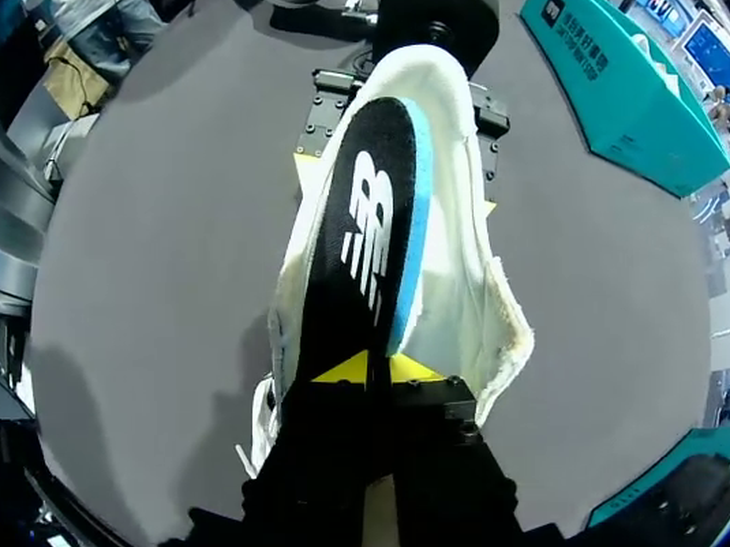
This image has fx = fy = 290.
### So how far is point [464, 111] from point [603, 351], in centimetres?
24.5 centimetres

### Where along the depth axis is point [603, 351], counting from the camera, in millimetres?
191 millimetres

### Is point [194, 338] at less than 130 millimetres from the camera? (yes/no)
No

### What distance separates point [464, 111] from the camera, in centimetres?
9.5 centimetres

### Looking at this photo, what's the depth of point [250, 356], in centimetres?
17.2 centimetres

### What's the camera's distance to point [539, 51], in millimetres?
293 millimetres

